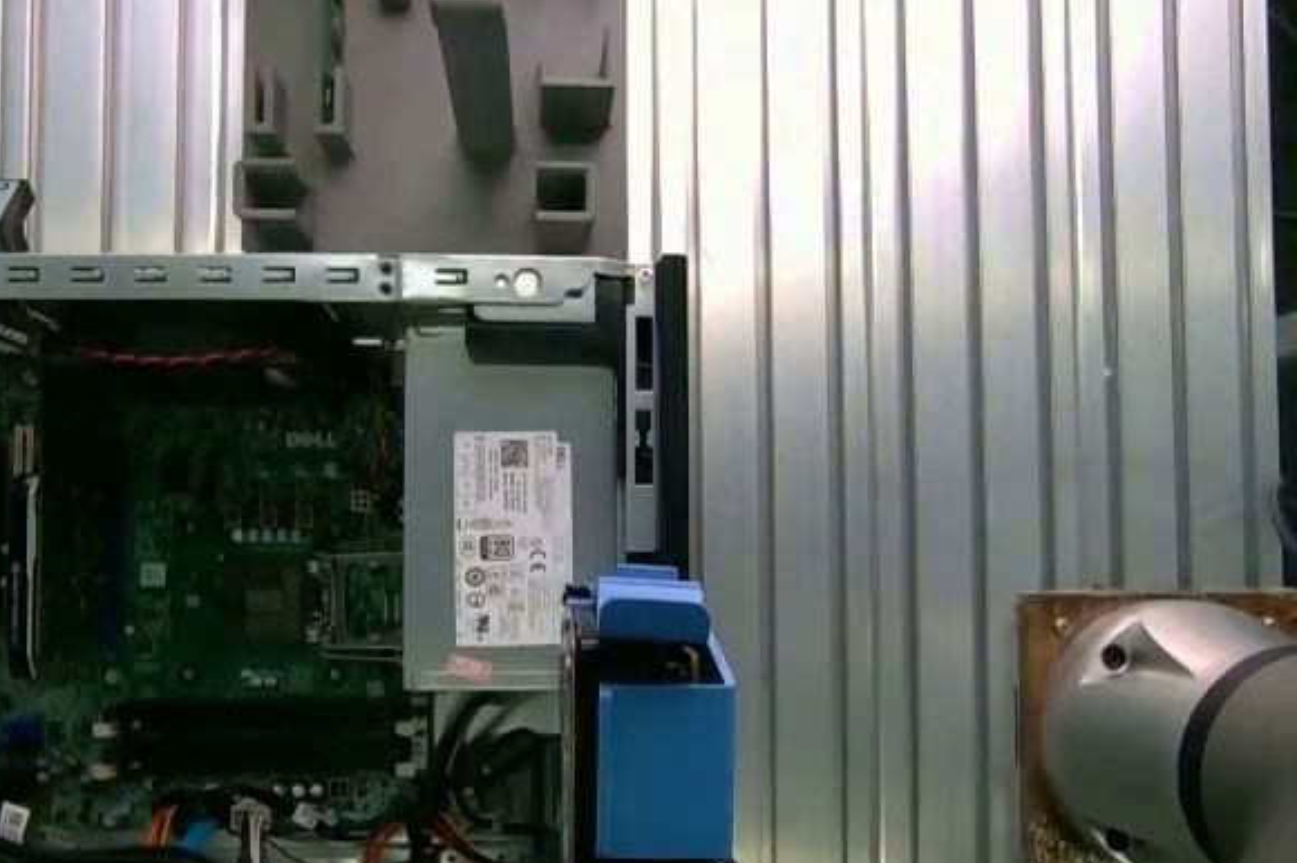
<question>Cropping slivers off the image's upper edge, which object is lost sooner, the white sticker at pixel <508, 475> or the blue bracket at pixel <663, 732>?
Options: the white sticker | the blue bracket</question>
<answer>the white sticker</answer>
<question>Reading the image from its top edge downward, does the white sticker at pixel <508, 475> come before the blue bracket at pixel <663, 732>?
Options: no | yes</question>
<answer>yes</answer>
